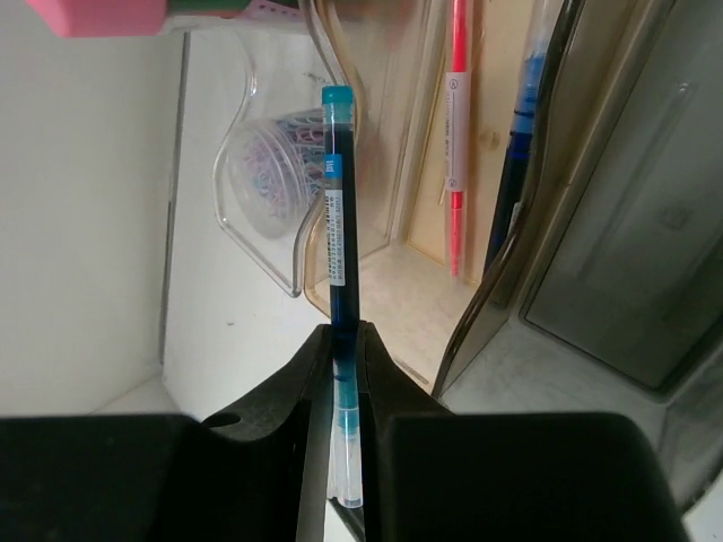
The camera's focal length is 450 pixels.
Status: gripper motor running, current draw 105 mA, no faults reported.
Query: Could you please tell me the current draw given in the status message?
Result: It is 105 mA.
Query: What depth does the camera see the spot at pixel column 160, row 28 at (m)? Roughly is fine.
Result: Approximately 0.14 m.
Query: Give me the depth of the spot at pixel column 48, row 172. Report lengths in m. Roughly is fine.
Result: It's about 0.35 m away.
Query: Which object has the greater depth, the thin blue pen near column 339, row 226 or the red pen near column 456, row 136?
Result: The red pen is farther.
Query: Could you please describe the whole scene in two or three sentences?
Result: A black gripper holds a slim, dark blue pen-like item with a teal end and a white printed label. Behind it is a clear organizer with compartments holding a pinkish-red pen-like item, another blue one and a round clear container of small colorful pieces that look like paper clips. The surfaces around the organizer are pale, and a pink and green object is partly visible at the top.
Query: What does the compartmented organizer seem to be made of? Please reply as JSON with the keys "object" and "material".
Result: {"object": "compartmented organizer", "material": "clear plastic"}
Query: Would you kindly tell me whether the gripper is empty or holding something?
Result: The gripper is holding something between its fingers.
